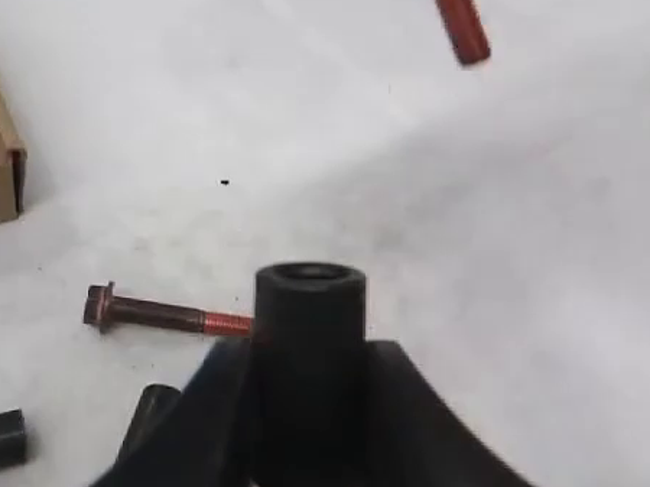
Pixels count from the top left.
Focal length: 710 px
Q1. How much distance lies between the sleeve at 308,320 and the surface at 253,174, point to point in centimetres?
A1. 25.5 cm.

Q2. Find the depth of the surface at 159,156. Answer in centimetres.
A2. 34.5 cm.

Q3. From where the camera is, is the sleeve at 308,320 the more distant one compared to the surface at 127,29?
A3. Nope.

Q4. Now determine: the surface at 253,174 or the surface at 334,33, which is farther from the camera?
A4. The surface at 334,33.

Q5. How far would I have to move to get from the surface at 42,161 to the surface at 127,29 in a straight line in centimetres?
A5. 11.0 cm.

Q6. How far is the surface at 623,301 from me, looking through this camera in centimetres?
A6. 36.1 cm.

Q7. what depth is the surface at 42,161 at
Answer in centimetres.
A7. 32.6 cm.

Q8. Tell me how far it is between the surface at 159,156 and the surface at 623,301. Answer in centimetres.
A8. 23.9 cm.

